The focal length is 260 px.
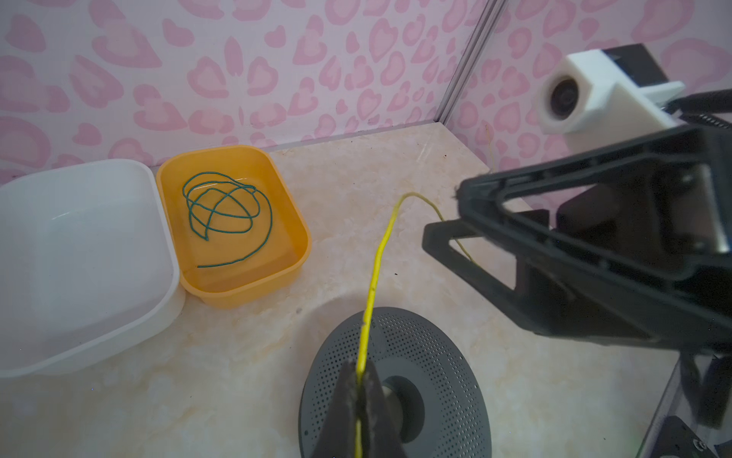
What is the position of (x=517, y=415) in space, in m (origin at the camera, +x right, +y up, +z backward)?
(0.221, -0.238, -0.350)

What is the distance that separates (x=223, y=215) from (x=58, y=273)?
0.199 m

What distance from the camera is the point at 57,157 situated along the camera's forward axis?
1.288 feet

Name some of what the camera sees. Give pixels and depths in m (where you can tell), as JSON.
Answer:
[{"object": "yellow cable", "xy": [378, 254]}, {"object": "grey spool", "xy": [443, 357], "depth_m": 0.303}]

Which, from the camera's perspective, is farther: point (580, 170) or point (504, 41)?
point (504, 41)

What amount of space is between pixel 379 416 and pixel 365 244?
0.391 metres

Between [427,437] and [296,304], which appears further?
[296,304]

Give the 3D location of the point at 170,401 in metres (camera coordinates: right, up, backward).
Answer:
(-0.202, -0.175, -0.278)

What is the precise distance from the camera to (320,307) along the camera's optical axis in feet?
1.229

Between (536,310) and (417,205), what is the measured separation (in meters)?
0.423

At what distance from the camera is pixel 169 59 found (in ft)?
1.260

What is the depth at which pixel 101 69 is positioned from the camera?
35.3cm

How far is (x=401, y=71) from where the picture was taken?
626mm

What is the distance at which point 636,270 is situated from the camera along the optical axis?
81mm

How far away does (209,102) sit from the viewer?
452 mm

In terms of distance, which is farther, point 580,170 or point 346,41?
point 346,41

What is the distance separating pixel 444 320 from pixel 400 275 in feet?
0.310

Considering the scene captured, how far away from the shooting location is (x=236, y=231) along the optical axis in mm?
399
